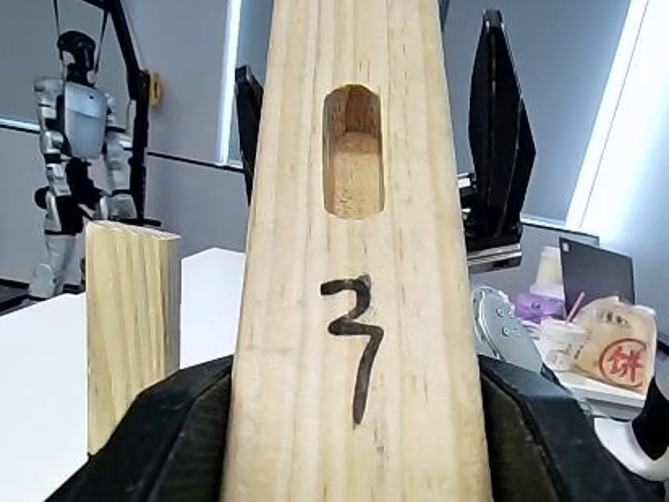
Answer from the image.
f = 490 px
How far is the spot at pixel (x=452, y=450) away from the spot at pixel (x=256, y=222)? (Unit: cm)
5.6 centimeters
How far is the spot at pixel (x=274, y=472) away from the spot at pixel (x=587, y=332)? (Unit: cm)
91.6 centimeters
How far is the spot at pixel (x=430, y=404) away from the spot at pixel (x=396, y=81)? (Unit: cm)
7.2 centimeters
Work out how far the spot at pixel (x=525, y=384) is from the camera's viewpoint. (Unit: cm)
7.4 centimeters
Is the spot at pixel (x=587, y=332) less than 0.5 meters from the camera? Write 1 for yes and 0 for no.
0
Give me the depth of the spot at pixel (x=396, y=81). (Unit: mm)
113 millimeters
